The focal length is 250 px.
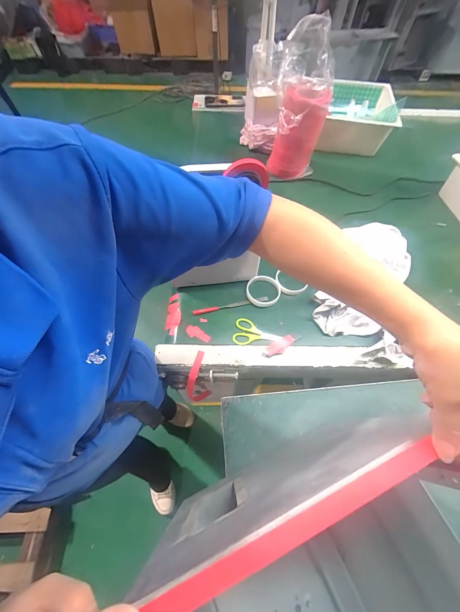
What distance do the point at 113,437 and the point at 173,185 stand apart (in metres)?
0.382

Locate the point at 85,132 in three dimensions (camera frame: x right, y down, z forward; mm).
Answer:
(-104, -125, 182)

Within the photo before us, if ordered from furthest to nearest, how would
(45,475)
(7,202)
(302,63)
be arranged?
(302,63) > (45,475) > (7,202)

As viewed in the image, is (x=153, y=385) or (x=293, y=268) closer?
(x=293, y=268)

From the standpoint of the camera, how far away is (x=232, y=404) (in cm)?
51.5

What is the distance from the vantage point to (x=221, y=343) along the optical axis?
56.8 cm

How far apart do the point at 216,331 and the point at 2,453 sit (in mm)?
417

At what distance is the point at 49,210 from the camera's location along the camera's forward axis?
17.2 cm

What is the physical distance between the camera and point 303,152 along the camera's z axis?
78.2 centimetres

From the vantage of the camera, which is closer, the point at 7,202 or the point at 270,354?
the point at 7,202

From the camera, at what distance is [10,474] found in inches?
8.00

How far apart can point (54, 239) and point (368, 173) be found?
0.978m

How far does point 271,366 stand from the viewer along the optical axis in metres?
0.544

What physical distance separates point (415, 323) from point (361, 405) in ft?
1.278

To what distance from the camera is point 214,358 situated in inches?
21.52

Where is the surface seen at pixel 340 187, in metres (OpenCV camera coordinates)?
(0.363, -0.391, 0.834)

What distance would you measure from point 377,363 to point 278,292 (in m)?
0.266

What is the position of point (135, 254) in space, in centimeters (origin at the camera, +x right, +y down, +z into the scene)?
(-8.9, -4.8, 23.8)

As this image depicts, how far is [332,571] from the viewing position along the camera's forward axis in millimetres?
397

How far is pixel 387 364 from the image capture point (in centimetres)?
54.5

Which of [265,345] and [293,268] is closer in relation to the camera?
[293,268]

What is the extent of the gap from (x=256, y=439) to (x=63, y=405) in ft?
1.255

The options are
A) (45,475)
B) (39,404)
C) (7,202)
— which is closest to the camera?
(7,202)
